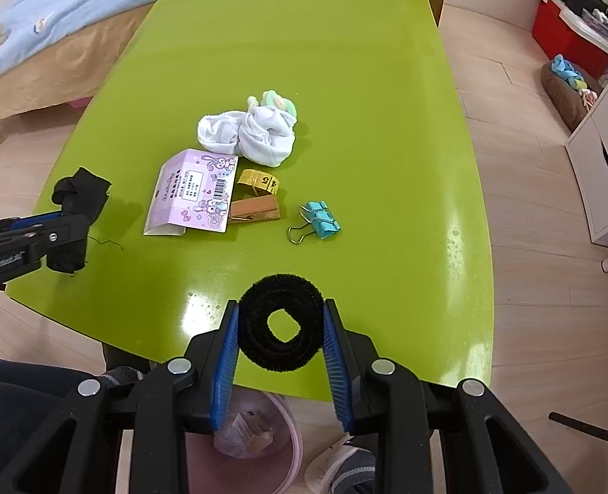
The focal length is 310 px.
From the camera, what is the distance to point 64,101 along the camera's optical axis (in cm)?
67.5

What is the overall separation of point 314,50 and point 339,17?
0.320 feet

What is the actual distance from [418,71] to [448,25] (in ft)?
3.693

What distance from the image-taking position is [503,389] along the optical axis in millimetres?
490

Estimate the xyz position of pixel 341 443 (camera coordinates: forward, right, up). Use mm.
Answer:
(458, 73, -349)

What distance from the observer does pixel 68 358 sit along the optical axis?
0.553 m

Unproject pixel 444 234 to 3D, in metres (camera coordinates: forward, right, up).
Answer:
(0.210, 0.104, 0.008)

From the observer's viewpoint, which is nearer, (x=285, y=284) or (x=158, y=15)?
(x=285, y=284)

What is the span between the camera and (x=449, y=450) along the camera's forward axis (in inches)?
2.32

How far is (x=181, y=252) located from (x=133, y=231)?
51 mm

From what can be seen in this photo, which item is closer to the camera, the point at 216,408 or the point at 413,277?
the point at 216,408

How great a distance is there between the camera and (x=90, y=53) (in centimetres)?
51.6

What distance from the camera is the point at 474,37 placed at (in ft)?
2.993

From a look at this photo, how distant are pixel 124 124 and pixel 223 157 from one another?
15.3 centimetres

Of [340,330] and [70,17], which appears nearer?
[340,330]

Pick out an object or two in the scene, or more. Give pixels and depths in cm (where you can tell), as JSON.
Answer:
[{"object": "small wooden clothespin", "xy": [254, 211], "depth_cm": 20.5}, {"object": "teal binder clip", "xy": [321, 225], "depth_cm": 20.0}, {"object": "fuzzy black ring", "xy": [281, 327]}]

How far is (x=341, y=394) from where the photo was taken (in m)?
0.076

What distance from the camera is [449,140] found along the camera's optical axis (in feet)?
0.801
